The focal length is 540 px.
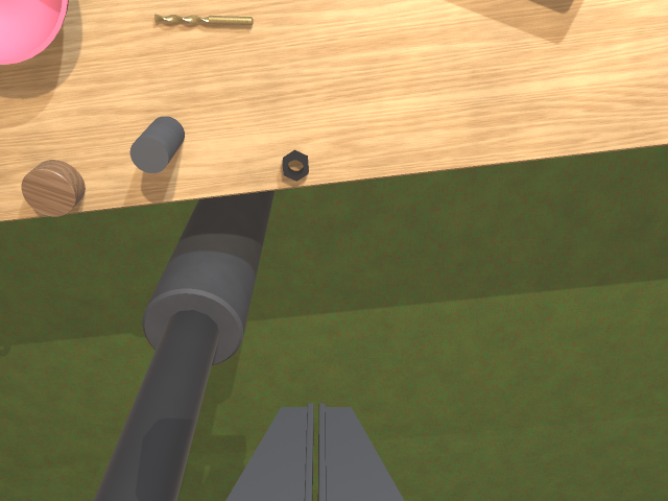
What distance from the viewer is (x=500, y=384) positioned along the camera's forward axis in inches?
59.30

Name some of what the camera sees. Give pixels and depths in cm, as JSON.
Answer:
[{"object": "cylinder", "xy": [158, 144], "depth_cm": 36.3}, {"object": "nut", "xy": [291, 172], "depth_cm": 41.8}]

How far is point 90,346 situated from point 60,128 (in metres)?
1.166

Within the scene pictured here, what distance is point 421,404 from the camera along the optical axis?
1.545m

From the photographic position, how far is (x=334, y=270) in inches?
51.54

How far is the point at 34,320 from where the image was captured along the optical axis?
1.386 meters

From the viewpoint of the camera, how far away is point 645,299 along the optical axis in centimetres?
135.5

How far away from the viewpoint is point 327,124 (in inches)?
15.93

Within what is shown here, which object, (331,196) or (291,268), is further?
(291,268)

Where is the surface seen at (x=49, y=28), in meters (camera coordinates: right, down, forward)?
(-0.185, -0.144, 0.351)

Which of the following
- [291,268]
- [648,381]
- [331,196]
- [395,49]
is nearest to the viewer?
[395,49]

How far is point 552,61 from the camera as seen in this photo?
0.381 meters

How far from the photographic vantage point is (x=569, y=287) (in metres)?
1.336

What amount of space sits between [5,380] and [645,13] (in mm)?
1672

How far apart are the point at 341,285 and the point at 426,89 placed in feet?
3.159

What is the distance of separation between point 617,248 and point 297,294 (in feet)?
2.539

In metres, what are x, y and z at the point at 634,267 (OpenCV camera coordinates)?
(0.728, 0.042, 1.307)

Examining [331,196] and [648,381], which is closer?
[331,196]
